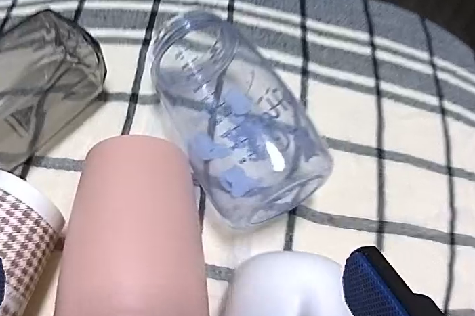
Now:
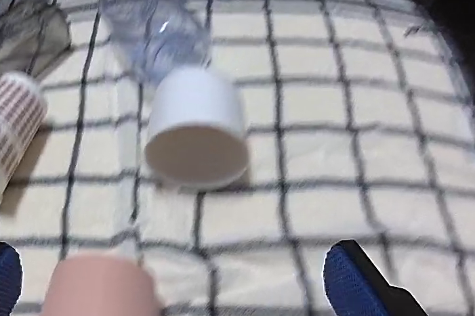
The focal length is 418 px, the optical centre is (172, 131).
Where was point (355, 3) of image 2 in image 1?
[473, 103]
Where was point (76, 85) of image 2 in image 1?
hidden
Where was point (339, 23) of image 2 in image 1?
[455, 137]
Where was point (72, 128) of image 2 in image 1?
hidden
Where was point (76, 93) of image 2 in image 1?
hidden
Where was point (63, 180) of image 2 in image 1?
out of view
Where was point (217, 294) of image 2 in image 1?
out of view
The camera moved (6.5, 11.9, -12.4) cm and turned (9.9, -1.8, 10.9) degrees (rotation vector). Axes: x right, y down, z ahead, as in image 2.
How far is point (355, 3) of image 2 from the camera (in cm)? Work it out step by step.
Match in image 1: (473, 103)
Lens distortion: too large to triangulate
Depth by eye ≈ 41.3 cm
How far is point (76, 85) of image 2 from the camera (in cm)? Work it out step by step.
Match in image 1: hidden, so can't triangulate
Depth by eye ≈ 37.6 cm
